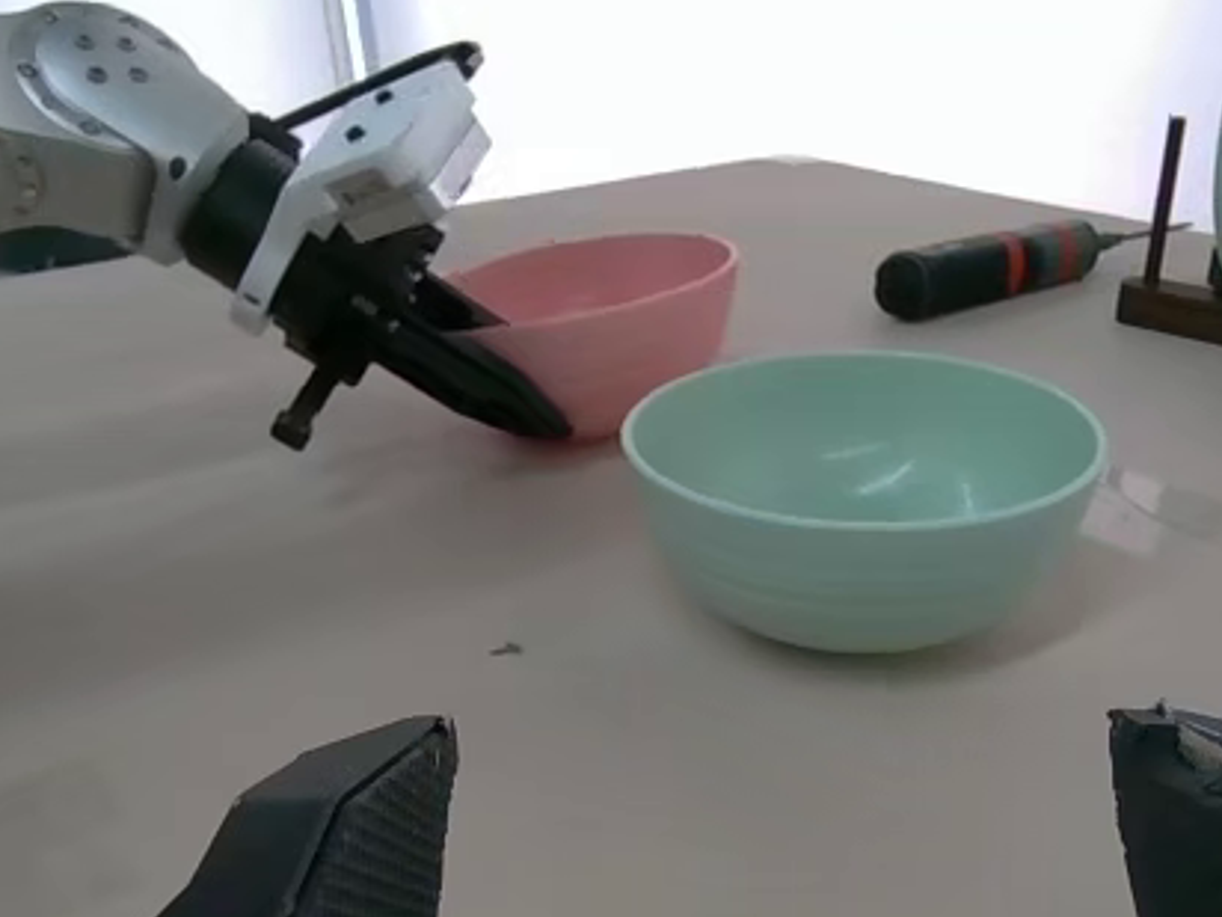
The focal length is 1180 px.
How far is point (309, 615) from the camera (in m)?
0.349
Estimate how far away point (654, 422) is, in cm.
33.9
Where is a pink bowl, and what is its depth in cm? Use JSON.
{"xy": [615, 319], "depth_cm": 41.6}
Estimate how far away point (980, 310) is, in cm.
59.7
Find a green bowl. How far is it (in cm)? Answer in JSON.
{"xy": [938, 458], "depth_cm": 37.4}
